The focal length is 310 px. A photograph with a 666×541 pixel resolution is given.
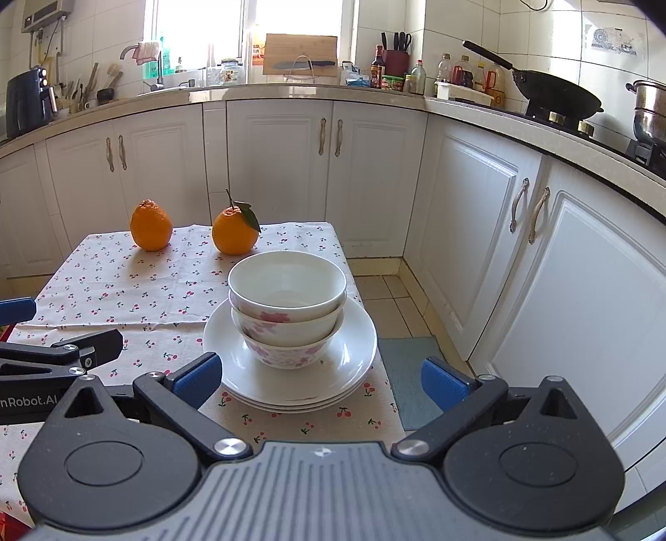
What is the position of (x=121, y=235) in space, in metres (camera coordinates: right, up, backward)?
(-0.429, 0.108, -0.557)

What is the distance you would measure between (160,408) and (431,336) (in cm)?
118.5

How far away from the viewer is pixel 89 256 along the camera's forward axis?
489 millimetres

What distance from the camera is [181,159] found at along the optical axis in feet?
3.302

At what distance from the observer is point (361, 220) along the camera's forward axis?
1.274 metres

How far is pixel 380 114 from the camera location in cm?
100.8

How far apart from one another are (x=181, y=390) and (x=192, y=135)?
1.123 metres

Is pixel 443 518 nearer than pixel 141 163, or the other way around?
pixel 443 518

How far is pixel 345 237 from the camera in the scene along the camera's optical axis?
131.7 cm

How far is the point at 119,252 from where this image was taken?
19.87 inches

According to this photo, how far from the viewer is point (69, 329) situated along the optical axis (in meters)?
0.336

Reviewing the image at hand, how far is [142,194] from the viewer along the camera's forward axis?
1.050 meters

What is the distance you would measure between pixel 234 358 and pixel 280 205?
958 millimetres

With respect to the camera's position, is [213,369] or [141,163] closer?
[213,369]

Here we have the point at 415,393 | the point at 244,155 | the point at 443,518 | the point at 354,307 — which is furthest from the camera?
the point at 244,155

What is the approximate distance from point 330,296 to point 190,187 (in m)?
1.017

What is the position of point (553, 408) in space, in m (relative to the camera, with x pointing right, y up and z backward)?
(0.067, -0.036, -0.066)

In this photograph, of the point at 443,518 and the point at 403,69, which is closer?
the point at 443,518

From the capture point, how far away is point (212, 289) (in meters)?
0.439

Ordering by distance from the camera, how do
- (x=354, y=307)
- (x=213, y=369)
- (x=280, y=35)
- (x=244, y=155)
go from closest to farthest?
(x=213, y=369) < (x=354, y=307) < (x=244, y=155) < (x=280, y=35)

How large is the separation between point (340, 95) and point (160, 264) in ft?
2.727

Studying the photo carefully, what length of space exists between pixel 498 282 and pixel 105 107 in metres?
1.412

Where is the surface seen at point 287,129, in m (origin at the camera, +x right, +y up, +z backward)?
(-0.125, 0.559, -1.009)
